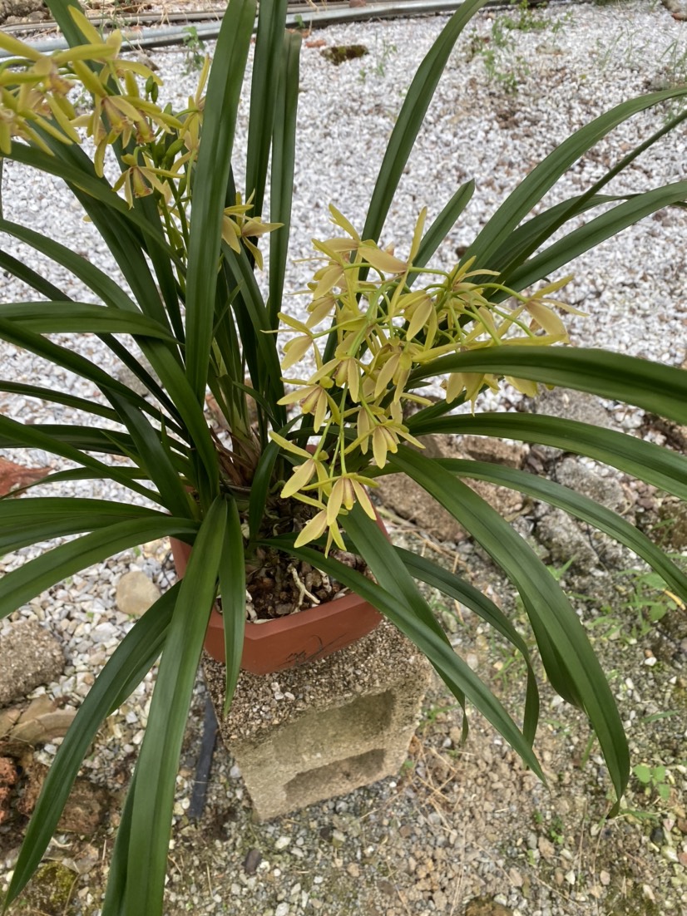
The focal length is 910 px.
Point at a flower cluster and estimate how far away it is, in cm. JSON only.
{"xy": [388, 357], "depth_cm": 58.7}
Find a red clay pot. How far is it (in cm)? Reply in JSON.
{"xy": [290, 628], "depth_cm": 76.7}
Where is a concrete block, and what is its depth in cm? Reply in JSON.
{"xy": [323, 721], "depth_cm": 88.5}
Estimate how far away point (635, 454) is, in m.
0.563
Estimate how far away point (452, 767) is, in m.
1.062
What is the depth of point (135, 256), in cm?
71.9
